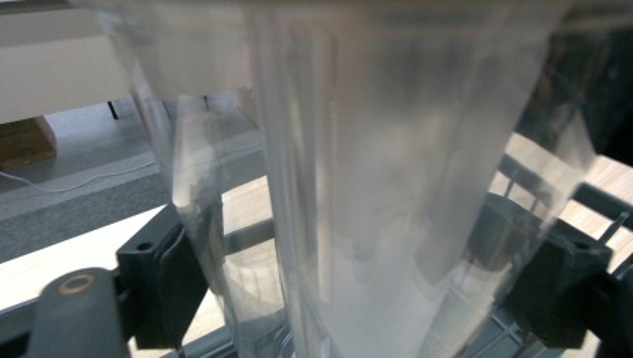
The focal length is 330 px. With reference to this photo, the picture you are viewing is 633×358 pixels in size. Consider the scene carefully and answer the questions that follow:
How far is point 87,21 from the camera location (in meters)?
1.037

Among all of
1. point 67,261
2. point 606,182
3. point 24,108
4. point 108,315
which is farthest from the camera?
point 24,108

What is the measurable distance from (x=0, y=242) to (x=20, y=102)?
0.480m

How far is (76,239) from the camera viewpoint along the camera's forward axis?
0.270 meters

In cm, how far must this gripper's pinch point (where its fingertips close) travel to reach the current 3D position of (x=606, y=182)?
36.0

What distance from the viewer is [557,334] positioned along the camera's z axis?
7.2cm

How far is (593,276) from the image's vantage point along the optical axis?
0.221ft

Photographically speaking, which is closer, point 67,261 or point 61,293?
point 61,293

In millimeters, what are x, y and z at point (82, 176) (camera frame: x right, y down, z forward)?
(-990, -11, 1361)

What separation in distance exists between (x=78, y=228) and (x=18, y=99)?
1.598 feet

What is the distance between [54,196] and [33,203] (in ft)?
0.220

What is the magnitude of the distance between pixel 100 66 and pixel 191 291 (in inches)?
53.12

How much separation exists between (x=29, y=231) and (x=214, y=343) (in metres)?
1.326

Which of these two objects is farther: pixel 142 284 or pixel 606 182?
pixel 606 182

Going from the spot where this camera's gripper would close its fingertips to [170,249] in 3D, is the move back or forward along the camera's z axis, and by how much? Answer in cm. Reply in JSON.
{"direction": "back", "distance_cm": 4.4}

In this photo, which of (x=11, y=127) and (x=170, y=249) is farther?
(x=11, y=127)

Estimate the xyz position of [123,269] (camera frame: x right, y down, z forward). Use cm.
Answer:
(-4.0, 1.9, 6.6)

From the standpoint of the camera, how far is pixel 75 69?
110.7 centimetres

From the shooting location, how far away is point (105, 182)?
1.327 m

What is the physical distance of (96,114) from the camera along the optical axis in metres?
1.809

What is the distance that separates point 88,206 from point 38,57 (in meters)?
0.531

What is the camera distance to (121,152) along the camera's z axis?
1506mm

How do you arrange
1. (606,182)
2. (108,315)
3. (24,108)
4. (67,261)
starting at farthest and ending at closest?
(24,108)
(606,182)
(67,261)
(108,315)

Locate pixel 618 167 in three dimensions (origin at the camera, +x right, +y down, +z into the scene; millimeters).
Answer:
(319, -12, 339)

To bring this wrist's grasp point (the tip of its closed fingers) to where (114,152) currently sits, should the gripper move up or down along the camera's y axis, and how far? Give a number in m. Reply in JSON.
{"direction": "up", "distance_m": 0.131}

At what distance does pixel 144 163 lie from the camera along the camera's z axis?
1.443m

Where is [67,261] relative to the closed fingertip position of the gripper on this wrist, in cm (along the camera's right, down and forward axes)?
(-20.5, 5.7, 13.9)
